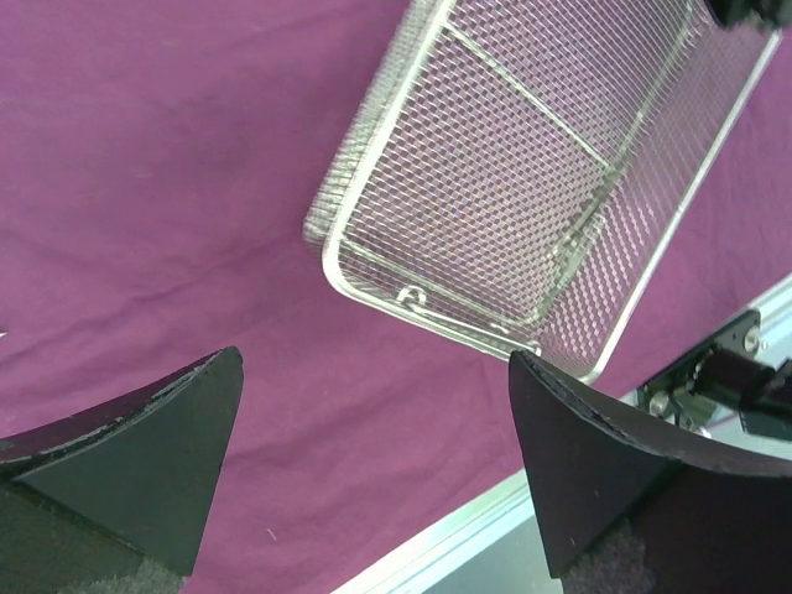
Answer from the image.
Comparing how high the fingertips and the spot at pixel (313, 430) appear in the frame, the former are higher.
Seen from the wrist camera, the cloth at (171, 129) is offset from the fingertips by 11.8cm left.
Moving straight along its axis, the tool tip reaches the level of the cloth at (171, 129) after 15.5cm.
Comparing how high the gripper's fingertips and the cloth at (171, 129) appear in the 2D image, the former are lower.
